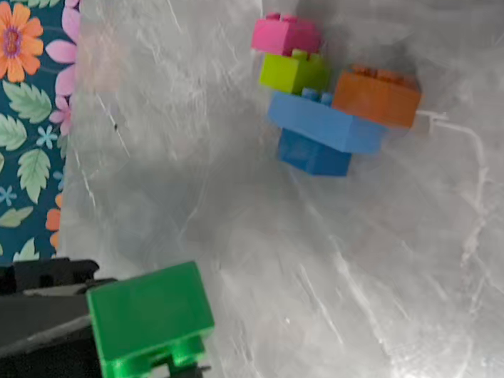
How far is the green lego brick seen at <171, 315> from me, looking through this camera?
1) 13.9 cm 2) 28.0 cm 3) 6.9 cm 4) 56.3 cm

1

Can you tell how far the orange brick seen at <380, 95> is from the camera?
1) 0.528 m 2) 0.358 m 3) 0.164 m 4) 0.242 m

4

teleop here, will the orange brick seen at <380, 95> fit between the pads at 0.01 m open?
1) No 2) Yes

1

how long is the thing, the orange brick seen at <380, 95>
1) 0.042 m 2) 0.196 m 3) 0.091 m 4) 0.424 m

1

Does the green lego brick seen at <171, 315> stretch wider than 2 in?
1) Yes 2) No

2

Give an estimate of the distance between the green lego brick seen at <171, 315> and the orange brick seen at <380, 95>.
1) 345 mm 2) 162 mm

2

